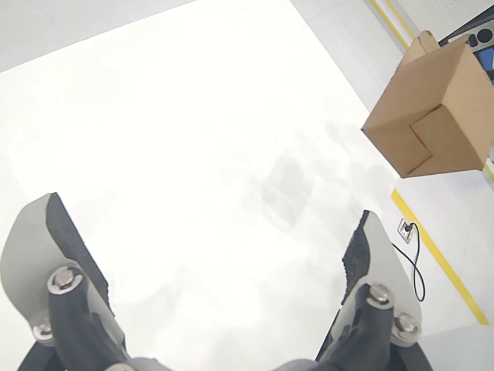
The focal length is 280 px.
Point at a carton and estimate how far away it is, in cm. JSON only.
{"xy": [439, 116], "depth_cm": 22.4}
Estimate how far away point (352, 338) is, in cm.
7.4
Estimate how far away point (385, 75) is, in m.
2.183
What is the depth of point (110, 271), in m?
0.323
